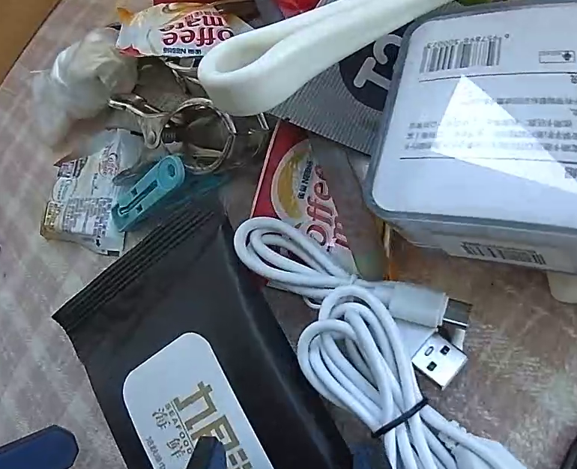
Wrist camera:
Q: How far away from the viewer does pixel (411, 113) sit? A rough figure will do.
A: 4 in
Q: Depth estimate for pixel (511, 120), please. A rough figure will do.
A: 3 in
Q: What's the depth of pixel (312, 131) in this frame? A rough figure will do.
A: 5 in
